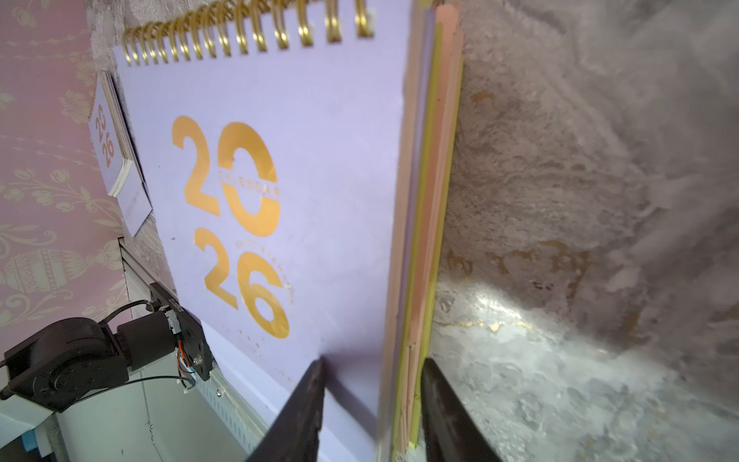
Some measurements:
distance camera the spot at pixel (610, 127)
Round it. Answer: 9 cm
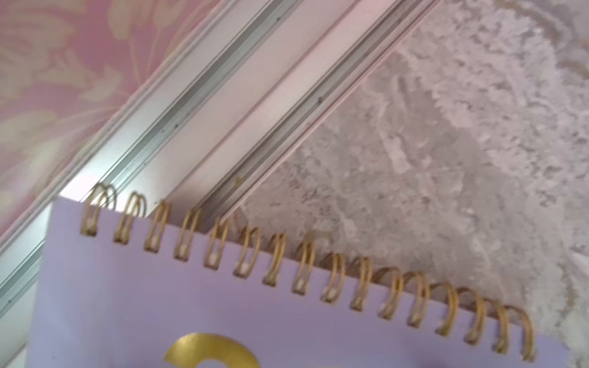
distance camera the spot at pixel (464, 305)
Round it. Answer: 11 cm
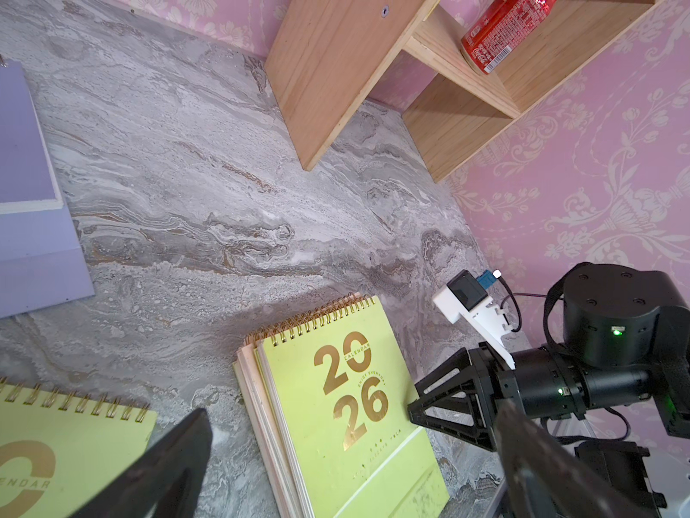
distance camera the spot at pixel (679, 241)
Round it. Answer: 51 cm
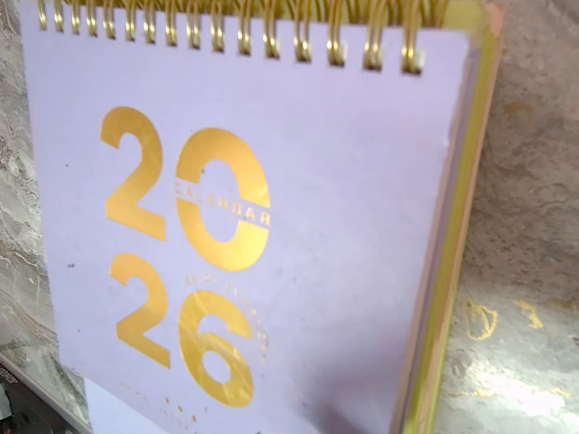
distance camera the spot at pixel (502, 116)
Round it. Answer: 14 cm
